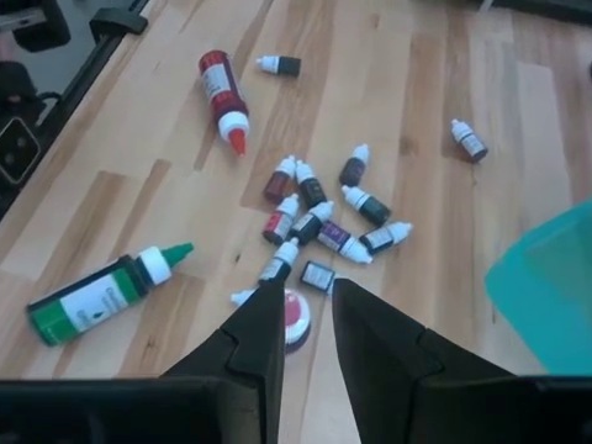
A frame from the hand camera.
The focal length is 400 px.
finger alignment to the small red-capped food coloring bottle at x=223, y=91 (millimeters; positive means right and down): (-54, -40)
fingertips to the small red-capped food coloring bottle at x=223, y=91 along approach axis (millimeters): 297
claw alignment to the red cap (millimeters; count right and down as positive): (-41, -4)
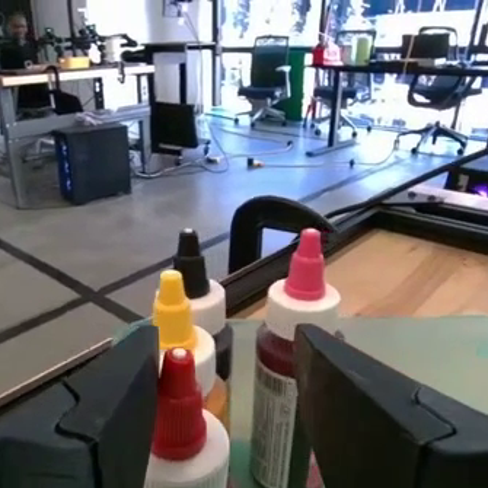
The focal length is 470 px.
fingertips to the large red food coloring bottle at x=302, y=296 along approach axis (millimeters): 63
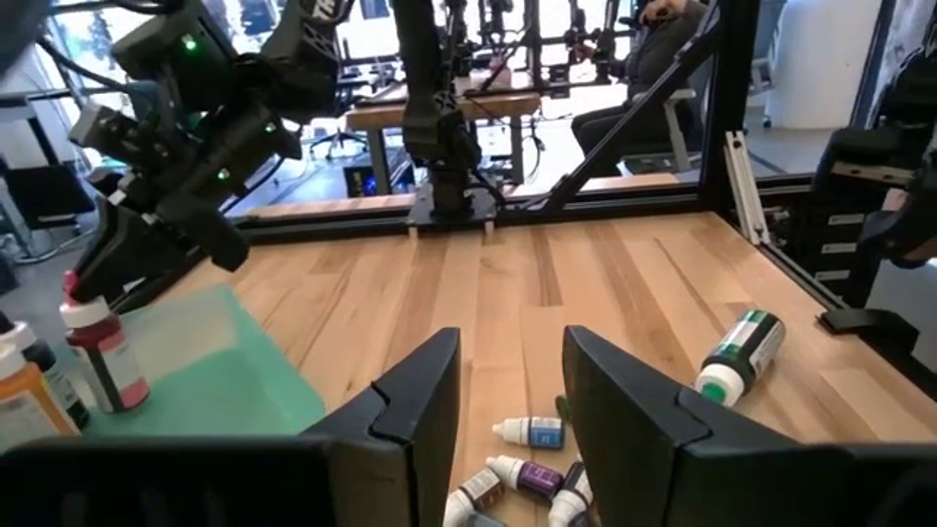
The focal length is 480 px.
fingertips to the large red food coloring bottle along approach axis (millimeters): 224
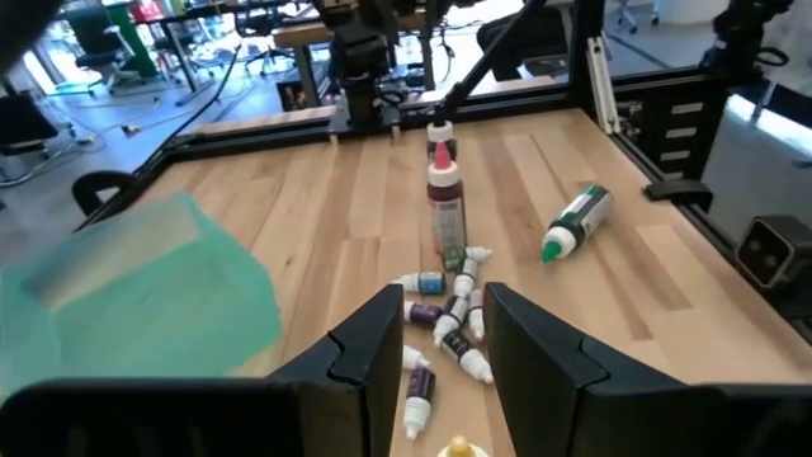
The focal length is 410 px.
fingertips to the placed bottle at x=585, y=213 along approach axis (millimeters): 281
